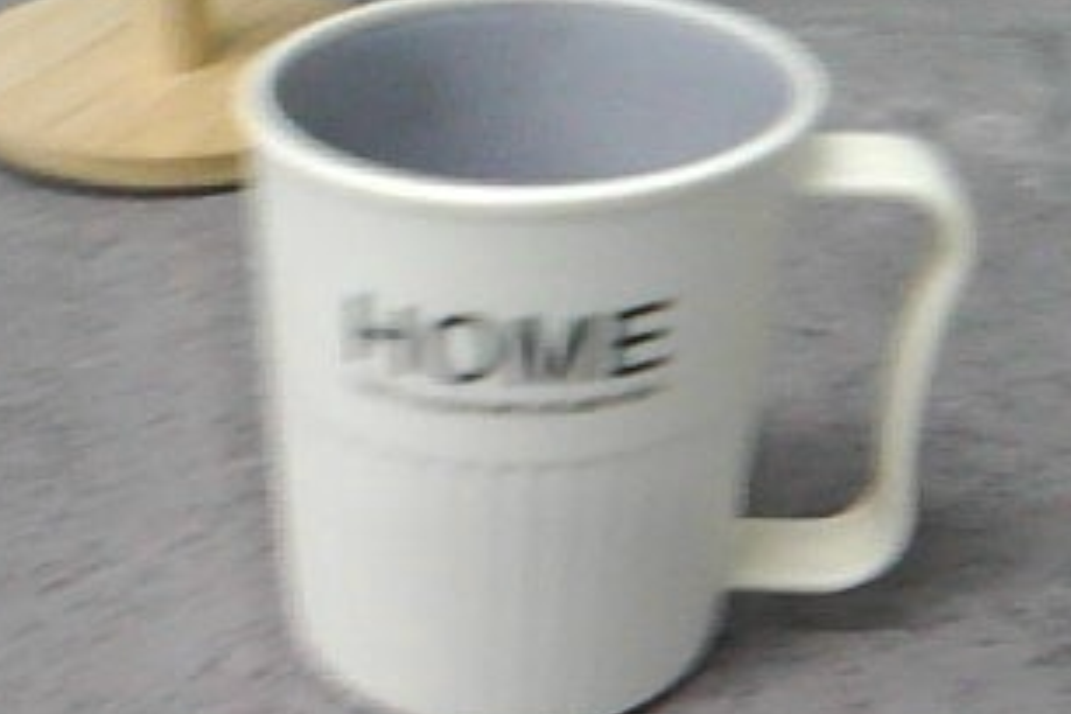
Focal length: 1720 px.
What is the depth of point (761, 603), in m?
0.317
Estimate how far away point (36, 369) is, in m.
0.386
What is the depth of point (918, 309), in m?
0.271
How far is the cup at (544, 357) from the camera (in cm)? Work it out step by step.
True size ≈ 10.7 cm
Edge pixels: (265, 378), (942, 329)
Size in the image = sqrt((942 - 265)^2 + (378 - 329)^2) = 679 px
Depth = focal length * true size / size in the image = 1720 * 10.7 / 679 = 27.1 cm
